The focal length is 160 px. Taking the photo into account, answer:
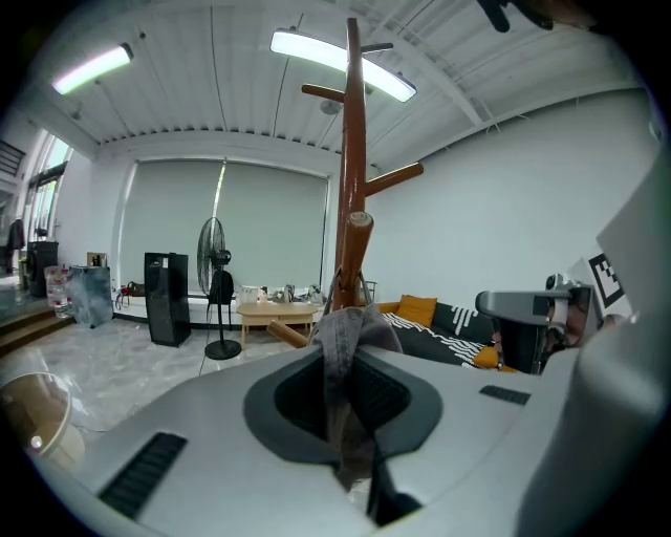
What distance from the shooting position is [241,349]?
1520 mm

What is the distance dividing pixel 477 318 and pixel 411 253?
1.278m

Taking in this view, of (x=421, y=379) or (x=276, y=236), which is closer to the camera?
(x=421, y=379)

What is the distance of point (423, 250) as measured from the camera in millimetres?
2077

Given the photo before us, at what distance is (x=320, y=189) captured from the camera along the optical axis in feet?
8.537

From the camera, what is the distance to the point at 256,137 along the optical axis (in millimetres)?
1841

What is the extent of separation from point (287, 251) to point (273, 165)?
143.5 centimetres

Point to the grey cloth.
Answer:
(342, 357)

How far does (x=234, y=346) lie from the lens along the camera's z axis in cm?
150.0

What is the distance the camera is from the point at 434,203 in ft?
6.232

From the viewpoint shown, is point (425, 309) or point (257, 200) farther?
point (257, 200)

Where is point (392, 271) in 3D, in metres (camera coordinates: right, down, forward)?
(0.959, 0.036, 2.594)

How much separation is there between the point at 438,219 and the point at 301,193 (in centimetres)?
213.8

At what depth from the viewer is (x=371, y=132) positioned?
178.4 centimetres

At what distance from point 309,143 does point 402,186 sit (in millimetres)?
1693

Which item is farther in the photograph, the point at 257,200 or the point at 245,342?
the point at 257,200

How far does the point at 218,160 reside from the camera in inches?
73.18

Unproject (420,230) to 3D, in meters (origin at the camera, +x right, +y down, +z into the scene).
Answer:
(1.238, -0.568, 2.114)
